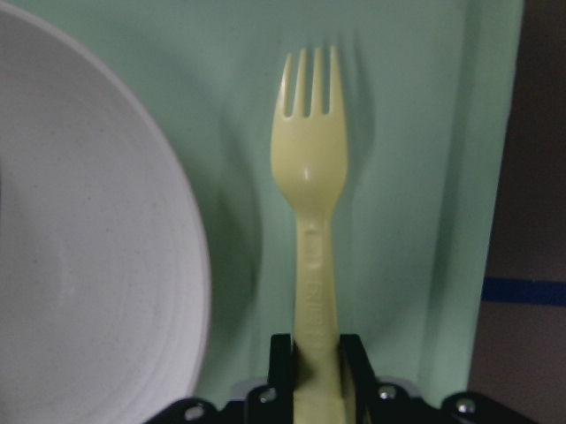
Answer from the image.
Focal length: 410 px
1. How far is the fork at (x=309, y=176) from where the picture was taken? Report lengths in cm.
14.7 cm
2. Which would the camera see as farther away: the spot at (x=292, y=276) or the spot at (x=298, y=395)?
the spot at (x=292, y=276)
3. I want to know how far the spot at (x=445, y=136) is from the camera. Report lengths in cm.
15.8 cm
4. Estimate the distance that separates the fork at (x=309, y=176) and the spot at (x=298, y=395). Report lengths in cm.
7.7 cm
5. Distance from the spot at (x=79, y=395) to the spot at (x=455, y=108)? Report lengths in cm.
19.2 cm
